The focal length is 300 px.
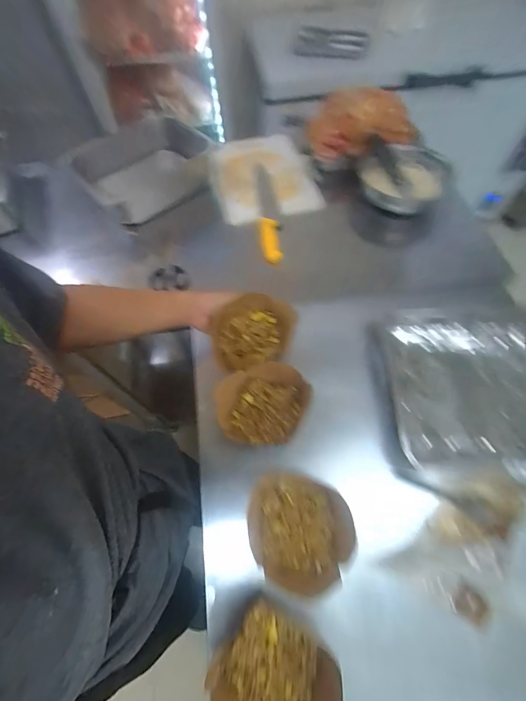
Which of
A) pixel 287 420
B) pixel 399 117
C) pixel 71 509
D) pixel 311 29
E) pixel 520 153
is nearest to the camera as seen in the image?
pixel 71 509

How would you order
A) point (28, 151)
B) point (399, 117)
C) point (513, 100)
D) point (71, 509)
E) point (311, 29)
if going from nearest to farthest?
point (71, 509) < point (399, 117) < point (311, 29) < point (513, 100) < point (28, 151)

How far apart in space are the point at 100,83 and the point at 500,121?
49.51 inches

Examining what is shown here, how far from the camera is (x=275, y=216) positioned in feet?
2.278

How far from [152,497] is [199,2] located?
1030mm

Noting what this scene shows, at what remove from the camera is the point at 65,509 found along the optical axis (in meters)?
0.213

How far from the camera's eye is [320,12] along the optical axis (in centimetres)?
66.3

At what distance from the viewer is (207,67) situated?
2.733 ft

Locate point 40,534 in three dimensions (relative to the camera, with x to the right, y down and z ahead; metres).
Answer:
(-0.142, 0.117, 0.195)

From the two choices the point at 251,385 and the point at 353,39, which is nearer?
the point at 251,385

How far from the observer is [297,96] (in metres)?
0.893

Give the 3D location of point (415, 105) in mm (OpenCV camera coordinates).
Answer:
(448, -720, 894)

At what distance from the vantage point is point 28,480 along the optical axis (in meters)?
0.189

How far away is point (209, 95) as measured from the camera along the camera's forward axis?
90.5 centimetres

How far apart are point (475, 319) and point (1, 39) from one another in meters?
1.406

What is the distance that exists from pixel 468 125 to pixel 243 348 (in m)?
1.144

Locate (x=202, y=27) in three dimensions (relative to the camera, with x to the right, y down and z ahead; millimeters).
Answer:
(-148, -792, 749)

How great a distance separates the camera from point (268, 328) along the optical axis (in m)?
0.510

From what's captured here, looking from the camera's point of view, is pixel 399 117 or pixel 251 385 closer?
pixel 251 385

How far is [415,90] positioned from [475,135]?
0.427 m

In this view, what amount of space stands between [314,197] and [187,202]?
11.16 inches

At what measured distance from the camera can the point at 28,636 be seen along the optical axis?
19.3 centimetres

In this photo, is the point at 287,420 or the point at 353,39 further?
the point at 353,39
